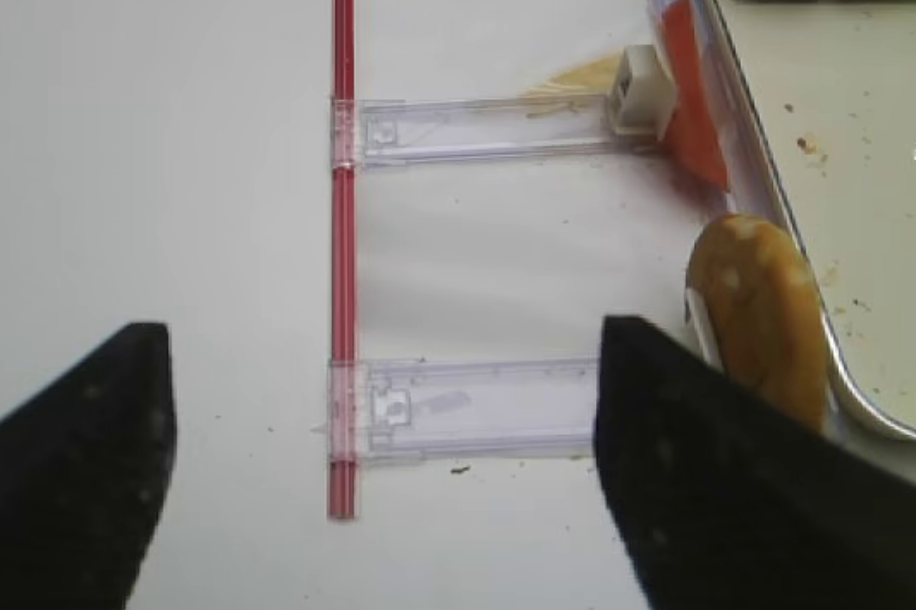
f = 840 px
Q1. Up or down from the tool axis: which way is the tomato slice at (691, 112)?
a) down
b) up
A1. a

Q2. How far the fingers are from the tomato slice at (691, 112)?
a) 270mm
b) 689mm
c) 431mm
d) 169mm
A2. a

